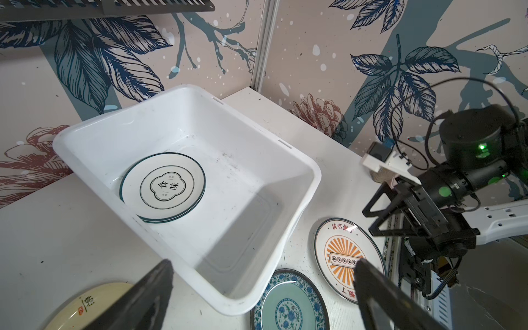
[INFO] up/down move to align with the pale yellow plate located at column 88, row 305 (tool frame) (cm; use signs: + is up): -24.1
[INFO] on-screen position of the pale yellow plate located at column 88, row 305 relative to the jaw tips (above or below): below
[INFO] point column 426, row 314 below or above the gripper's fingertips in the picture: below
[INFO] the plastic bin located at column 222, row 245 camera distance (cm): 40.4
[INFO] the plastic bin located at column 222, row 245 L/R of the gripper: left
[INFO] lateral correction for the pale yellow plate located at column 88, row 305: left
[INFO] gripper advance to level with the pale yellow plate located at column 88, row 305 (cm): 11.1
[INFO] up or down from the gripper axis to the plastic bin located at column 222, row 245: down
